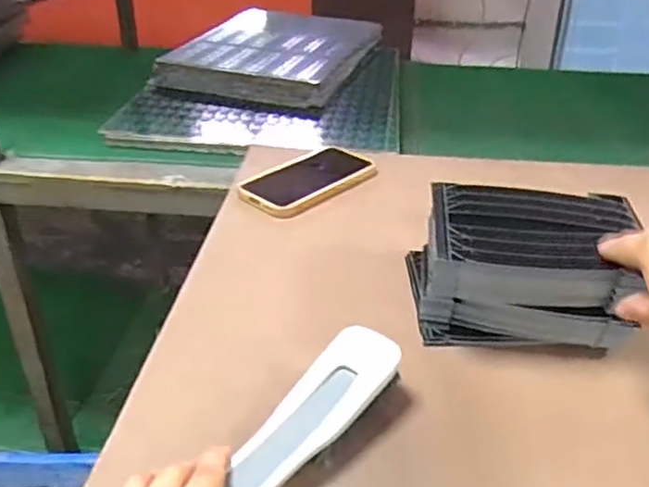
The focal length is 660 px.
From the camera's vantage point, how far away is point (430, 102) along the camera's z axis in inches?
44.62

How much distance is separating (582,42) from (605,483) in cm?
238.4

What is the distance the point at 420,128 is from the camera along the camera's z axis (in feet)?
3.39

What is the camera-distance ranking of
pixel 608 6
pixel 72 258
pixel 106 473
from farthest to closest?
1. pixel 608 6
2. pixel 72 258
3. pixel 106 473

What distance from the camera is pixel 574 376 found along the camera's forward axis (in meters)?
0.51

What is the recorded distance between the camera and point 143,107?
1010 mm

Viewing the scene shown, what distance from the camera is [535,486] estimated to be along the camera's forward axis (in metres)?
0.42

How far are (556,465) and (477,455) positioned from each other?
53 mm

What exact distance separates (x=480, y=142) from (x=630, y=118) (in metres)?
0.32

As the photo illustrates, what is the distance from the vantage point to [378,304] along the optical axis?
0.56 meters

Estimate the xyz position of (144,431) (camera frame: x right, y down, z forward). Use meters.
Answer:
(-0.121, 0.127, 0.443)

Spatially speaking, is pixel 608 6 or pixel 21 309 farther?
pixel 608 6

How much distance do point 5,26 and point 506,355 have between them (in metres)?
1.23

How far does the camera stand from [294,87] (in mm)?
1064

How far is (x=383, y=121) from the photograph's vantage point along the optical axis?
0.99 m

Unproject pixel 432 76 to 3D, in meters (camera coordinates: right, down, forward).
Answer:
(0.208, -0.321, 1.258)

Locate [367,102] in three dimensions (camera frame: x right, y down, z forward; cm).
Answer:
(7.0, -23.3, 108.1)

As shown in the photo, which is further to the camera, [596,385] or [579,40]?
[579,40]

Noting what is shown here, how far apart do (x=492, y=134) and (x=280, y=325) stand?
0.63 m

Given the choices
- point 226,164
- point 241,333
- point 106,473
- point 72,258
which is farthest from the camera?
point 72,258

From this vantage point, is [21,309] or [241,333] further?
[21,309]

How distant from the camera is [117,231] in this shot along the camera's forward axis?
197.1 cm

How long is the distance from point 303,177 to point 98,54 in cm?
82.7
